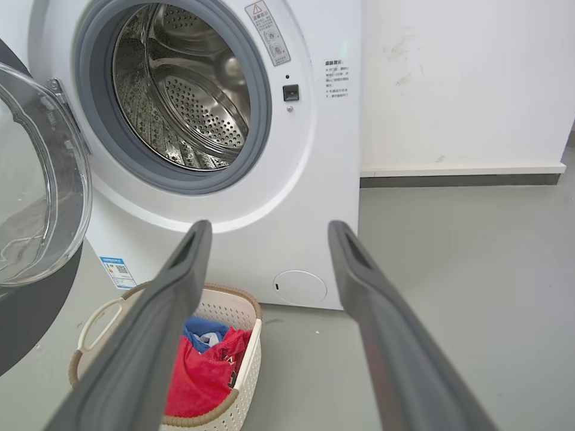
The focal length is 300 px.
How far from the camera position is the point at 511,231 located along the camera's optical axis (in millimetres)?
857

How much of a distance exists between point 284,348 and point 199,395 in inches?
8.48

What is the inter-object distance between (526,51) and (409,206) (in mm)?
524

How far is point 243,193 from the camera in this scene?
535 mm

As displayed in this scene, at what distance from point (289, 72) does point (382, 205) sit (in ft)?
2.344

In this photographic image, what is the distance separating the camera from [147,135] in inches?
23.79

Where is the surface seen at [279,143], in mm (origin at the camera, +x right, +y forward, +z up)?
(-14, 472, 116)

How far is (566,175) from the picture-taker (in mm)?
1055

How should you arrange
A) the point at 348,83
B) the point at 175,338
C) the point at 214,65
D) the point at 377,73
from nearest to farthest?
the point at 175,338 → the point at 348,83 → the point at 214,65 → the point at 377,73

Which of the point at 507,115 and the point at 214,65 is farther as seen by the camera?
the point at 507,115

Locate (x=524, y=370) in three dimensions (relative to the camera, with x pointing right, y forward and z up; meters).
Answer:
(0.426, 0.546, -0.280)

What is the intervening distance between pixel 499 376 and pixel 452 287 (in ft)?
0.690

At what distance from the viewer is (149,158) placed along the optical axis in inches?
22.72

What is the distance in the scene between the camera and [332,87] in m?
0.395

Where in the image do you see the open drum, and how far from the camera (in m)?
(182, 95), 0.813 m

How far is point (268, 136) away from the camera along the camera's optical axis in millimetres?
473

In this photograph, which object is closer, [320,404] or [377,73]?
[320,404]

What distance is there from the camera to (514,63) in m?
0.845
